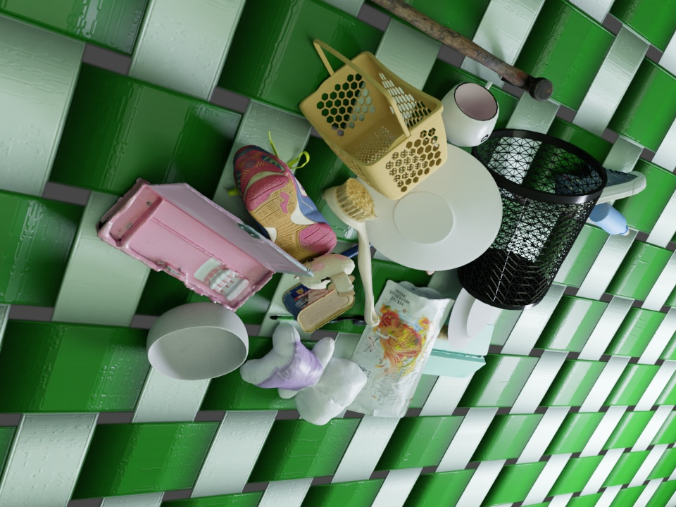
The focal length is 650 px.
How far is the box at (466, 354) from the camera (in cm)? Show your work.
Edge pixels: (423, 373), (493, 325)
Real size ≈ 16.8 cm
Size in the image = sqrt((493 - 423)^2 + (373 - 325)^2) = 85 px
Depth = focal length * real size / size in the image = 650 * 16.8 / 85 = 128.5 cm
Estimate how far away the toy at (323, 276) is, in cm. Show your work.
Edge pixels: (299, 280), (352, 280)
Real size ≈ 7.7 cm
Size in the image = 352 - 299 = 53 px
Depth = focal length * real size / size in the image = 650 * 7.7 / 53 = 94.4 cm
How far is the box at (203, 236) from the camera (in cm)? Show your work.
Edge pixels: (137, 180), (307, 276)
Real size ≈ 25.7 cm
Size in the image = sqrt((307 - 137)^2 + (276 - 180)^2) = 195 px
Depth = focal length * real size / size in the image = 650 * 25.7 / 195 = 85.7 cm
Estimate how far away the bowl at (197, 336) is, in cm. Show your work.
Edge pixels: (146, 341), (248, 341)
Real size ≈ 14.5 cm
Size in the image = 248 - 146 = 102 px
Depth = focal length * real size / size in the image = 650 * 14.5 / 102 = 92.4 cm
